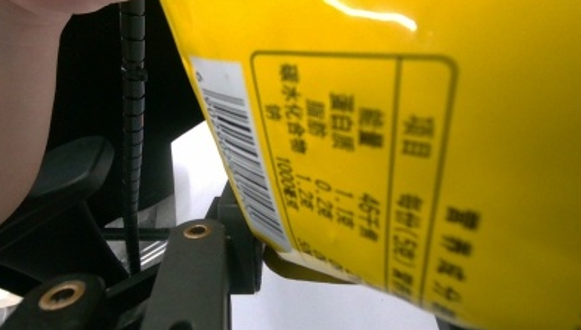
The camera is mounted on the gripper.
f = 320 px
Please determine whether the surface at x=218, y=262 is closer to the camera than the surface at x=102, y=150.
Yep
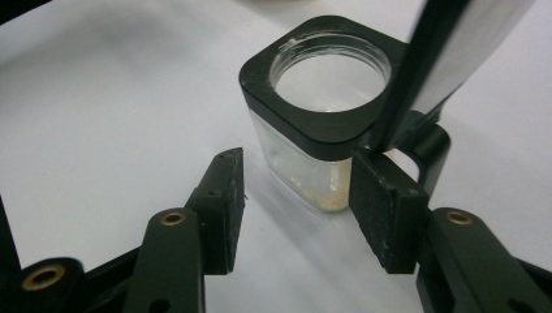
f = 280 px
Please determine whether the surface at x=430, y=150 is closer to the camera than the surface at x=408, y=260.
Nope
